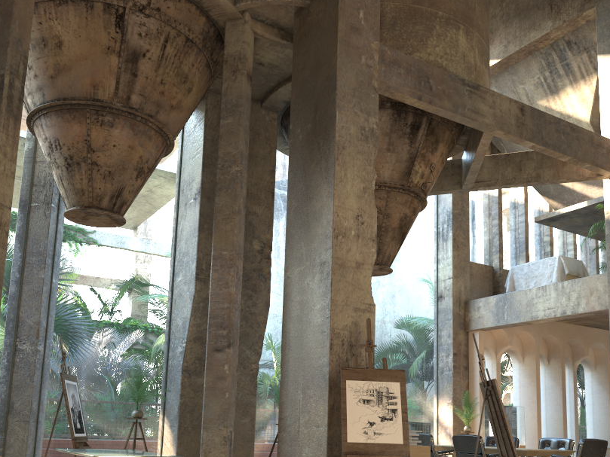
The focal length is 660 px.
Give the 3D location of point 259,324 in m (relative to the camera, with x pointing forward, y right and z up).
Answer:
(10.86, -0.76, -1.59)

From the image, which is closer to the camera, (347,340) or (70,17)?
(347,340)

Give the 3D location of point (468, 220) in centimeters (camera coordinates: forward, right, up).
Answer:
(1633, 399, 18)

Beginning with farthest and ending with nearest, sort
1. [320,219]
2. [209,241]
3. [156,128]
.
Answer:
[209,241], [156,128], [320,219]

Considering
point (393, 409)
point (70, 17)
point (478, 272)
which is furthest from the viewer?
point (478, 272)

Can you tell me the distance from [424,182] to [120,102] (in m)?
5.21

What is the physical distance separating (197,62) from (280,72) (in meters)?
1.77

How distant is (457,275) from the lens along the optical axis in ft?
51.5

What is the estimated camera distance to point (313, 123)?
8435mm

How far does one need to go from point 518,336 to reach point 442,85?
8415 millimetres

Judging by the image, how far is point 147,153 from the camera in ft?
30.4

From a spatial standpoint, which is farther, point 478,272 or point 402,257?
point 402,257

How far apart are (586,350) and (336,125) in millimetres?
12340

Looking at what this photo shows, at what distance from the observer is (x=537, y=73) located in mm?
15591

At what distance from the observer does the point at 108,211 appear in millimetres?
8964

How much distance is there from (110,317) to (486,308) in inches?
1454

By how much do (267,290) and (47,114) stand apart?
13.9 ft

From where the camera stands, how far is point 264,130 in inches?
462

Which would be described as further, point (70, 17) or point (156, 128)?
point (156, 128)

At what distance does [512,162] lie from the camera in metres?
13.2

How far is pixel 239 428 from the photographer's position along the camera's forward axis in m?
10.5

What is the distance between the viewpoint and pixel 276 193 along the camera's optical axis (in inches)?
2007

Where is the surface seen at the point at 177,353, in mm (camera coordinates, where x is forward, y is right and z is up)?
(10474, -2049, -2003)
